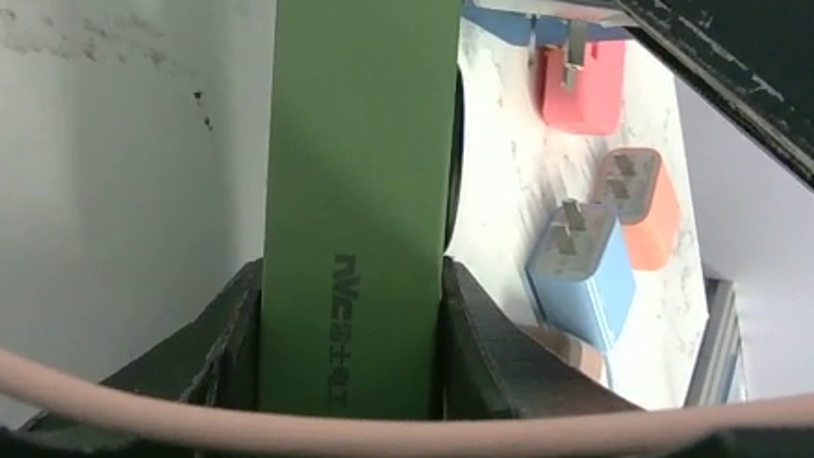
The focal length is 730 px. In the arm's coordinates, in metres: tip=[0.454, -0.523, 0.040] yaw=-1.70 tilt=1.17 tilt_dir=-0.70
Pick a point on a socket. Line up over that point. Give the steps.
Socket: pixel (633, 180)
Where the gripper would land: (264, 267)
Error right in the image ≈ 0.214 m
Error up in the image ≈ 0.021 m
Image right, in the arm's axes = (cos(yaw), sin(yaw)) = (cos(-1.70), sin(-1.70)) = (-0.129, -0.992)
Image up, in the arm's axes = (-sin(yaw), cos(yaw)) = (0.992, -0.129)
Move = error right × image right + error up × image up = 0.214 × (-0.129, -0.992) + 0.021 × (0.992, -0.129) = (-0.007, -0.215) m
Goal = tip + move = (0.454, -0.523) + (-0.007, -0.215) = (0.447, -0.738) m
Distance to move = √((-0.007)² + (-0.215)²) = 0.215 m
Lined up before the move (within 0.02 m)? 0.215 ≥ 0.02, so no
